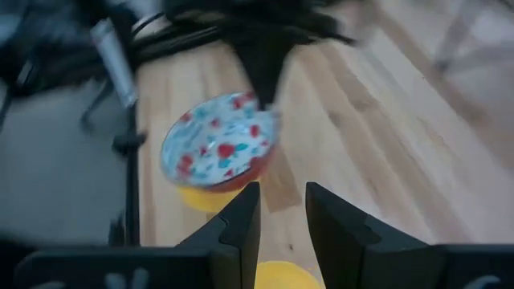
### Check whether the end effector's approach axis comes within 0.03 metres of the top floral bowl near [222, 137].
no

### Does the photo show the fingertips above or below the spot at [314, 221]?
Above.

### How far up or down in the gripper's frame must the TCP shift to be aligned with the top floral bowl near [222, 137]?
0.038 metres down.

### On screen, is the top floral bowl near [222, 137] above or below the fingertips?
Above.

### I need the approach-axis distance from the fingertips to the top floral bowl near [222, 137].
Roughly 0.181 metres.

